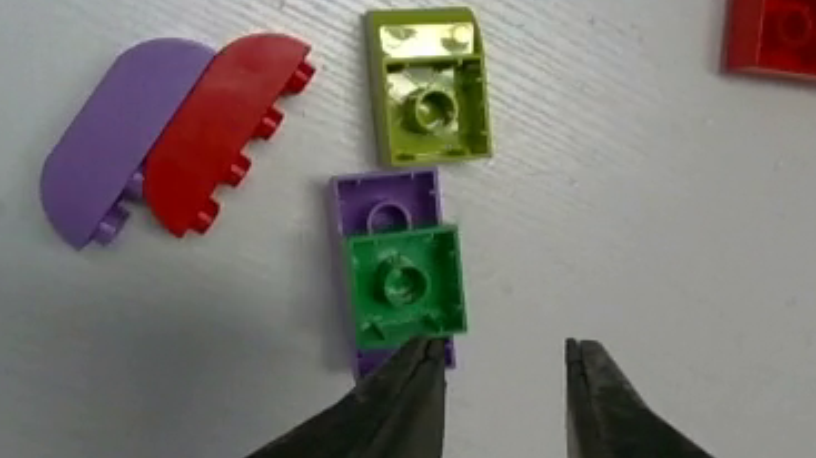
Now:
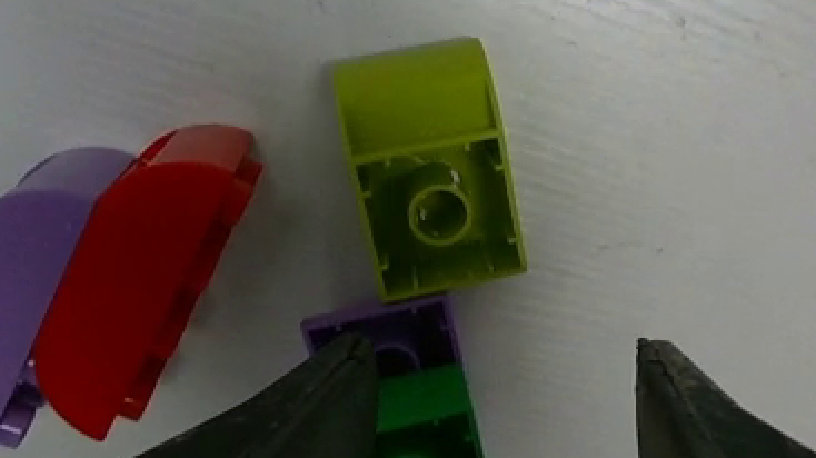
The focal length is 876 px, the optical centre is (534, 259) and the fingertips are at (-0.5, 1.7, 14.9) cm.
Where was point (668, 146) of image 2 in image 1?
[581, 103]
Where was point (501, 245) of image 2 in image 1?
[476, 137]
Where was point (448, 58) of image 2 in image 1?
[447, 13]
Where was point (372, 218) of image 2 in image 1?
[389, 104]
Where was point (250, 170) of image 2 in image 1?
[307, 67]
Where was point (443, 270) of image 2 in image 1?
[435, 146]
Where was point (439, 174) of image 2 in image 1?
[438, 81]
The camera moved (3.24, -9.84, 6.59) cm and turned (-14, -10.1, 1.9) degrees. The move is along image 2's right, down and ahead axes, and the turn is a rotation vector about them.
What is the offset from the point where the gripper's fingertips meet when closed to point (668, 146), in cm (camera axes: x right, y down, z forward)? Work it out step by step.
In image 1: (581, 103)
Lens distortion: small
Corrected for the turn = (581, 103) rotated by (14, 10.1, -1.9) degrees = (740, -145)
Parallax in y = -145 - 146 = -291 px
Pixels from centre = -145 - 259 = -404 px
Depth = (focal length * move down - pixels from centre * move ahead) / parallax = (876 * (-9.84) - (-404) * 6.59) / (-291) = (-8619.84 - (-2662.36)) / (-291) = -5957.48 / (-291) = 20.5 cm
Right of the camera = (x - centre x) * depth / focal length = (668 - 534) * 20.5 / 876 = 3.1 cm
Down from the camera = (y - centre y) * depth / focal length = (146 - 259) * 20.5 / 876 = -2.6 cm
From the fingertips = (right, down, depth) - fingertips = (3.1, -2.6, 20.5) - (-0.5, 1.7, 14.9) = (3.6, -4.3, 5.6) cm
Would the fingertips close on that exact spot? no
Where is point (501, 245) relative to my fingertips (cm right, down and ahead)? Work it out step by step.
In image 1: (476, 137)
Lens distortion: small
Corrected for the turn = (476, 137) rotated by (14, 10.1, -1.9) degrees = (625, -96)
Parallax in y = -96 - 245 = -341 px
Pixels from centre = -96 - 259 = -355 px
Depth = (focal length * move down - pixels from centre * move ahead) / parallax = (876 * (-9.84) - (-355) * 6.59) / (-341) = (-8619.84 - (-2339.45)) / (-341) = -6280.39 / (-341) = 18.4 cm
Right of the camera = (x - centre x) * depth / focal length = (501 - 534) * 18.4 / 876 = -0.7 cm
Down from the camera = (y - centre y) * depth / focal length = (245 - 259) * 18.4 / 876 = -0.3 cm
From the fingertips = (right, down, depth) - fingertips = (-0.7, -0.3, 18.4) - (-0.5, 1.7, 14.9) = (-0.2, -2.0, 3.5) cm
Would the fingertips close on that exact spot? no
